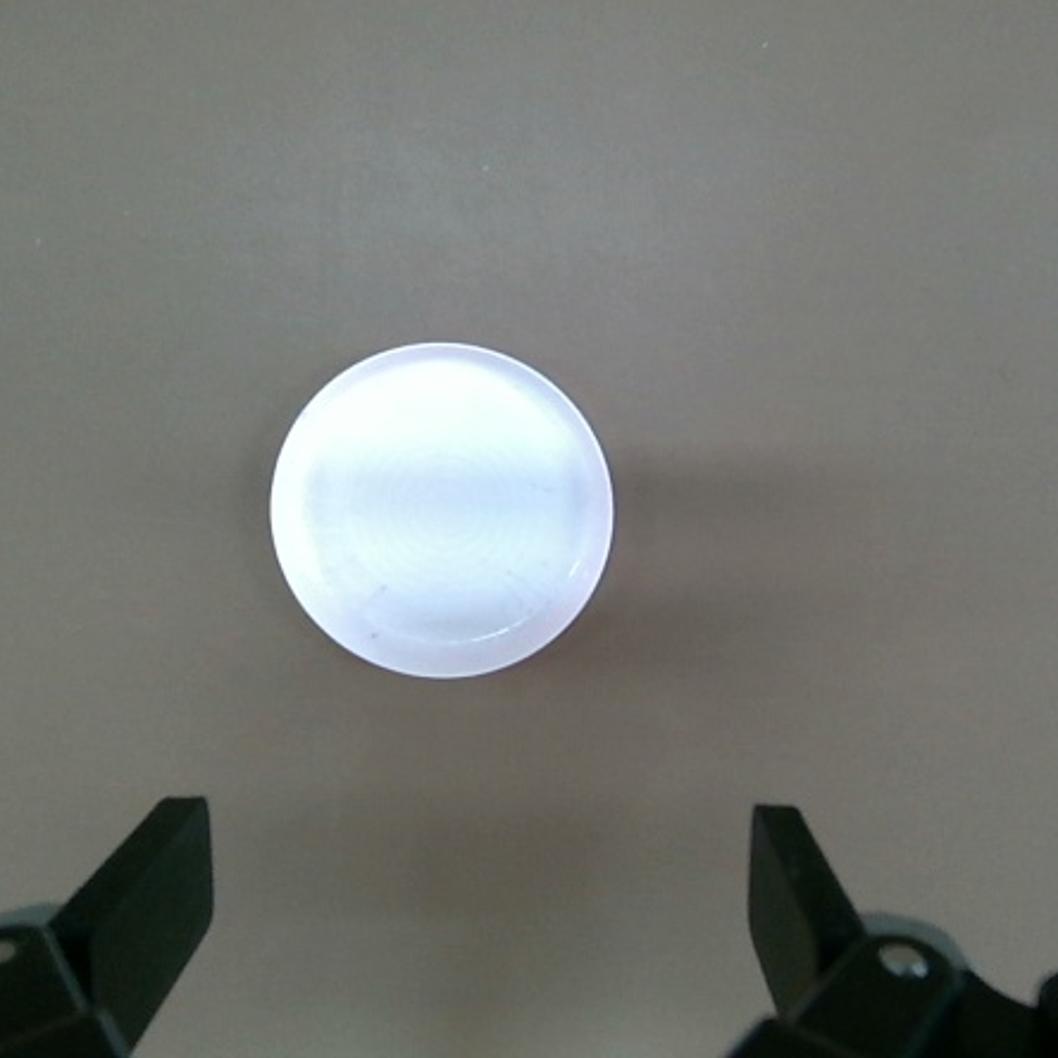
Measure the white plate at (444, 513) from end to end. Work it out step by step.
Actual size ~ 18.5 cm
Opposite edges: (270, 511), (613, 511)
Size in pixels = 613 - 270 = 343 px
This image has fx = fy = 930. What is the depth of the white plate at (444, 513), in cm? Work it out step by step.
Distance from the camera = focal length * actual size / size in pixels = 930 * 18.5 / 343 = 50.2 cm
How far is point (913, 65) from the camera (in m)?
0.48
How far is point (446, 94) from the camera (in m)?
0.48
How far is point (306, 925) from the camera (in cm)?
55.5
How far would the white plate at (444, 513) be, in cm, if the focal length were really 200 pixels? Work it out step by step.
Distance from the camera = focal length * actual size / size in pixels = 200 * 18.5 / 343 = 10.8 cm
